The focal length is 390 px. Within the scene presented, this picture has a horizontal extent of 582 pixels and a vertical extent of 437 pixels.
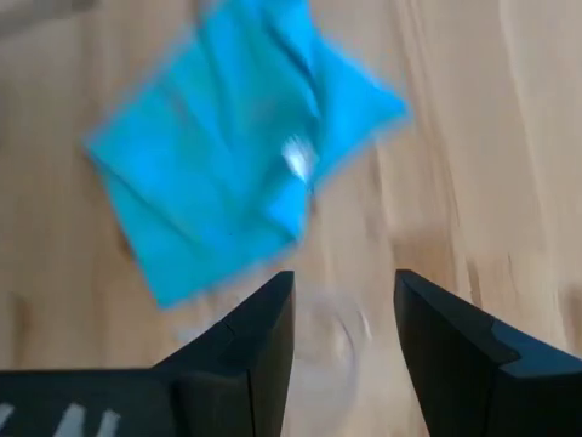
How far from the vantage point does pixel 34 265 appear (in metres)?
0.332

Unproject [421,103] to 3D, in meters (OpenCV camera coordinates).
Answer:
(0.086, -0.076, 0.257)

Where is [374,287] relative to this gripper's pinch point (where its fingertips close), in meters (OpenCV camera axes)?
(0.038, 0.025, 0.144)

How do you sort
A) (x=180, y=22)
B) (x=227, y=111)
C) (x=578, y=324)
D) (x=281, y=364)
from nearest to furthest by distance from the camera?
(x=281, y=364)
(x=578, y=324)
(x=227, y=111)
(x=180, y=22)

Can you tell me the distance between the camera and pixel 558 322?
22.0 centimetres

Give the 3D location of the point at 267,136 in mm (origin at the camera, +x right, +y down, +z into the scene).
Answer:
(-16, -55, 270)

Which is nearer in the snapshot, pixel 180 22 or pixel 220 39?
pixel 220 39

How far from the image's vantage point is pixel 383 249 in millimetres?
253

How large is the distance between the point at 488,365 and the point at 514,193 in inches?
8.22

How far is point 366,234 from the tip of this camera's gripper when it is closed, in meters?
0.153

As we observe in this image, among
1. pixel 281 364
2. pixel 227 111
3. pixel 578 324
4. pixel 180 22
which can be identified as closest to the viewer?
pixel 281 364

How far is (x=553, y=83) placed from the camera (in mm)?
235

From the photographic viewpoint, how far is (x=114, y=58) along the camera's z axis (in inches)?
13.16

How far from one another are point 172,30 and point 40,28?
0.137m

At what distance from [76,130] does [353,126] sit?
232mm

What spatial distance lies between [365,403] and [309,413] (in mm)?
37

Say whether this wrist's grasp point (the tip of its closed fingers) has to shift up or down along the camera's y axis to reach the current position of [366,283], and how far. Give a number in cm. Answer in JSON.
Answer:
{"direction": "down", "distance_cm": 2.3}

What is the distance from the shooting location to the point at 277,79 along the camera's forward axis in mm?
268

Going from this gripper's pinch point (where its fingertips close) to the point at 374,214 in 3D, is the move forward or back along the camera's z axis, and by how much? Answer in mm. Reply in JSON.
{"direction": "forward", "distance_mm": 149}

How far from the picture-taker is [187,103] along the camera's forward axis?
0.950 ft

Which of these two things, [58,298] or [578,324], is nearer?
[578,324]

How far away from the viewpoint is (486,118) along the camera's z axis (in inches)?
9.60

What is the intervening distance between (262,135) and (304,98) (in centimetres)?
3.8

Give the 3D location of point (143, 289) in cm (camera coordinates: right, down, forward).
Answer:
(-11.0, 5.3, 30.0)

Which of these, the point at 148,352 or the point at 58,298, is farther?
the point at 58,298

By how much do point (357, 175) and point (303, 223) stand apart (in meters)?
0.048

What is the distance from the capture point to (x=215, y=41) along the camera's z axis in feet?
0.935
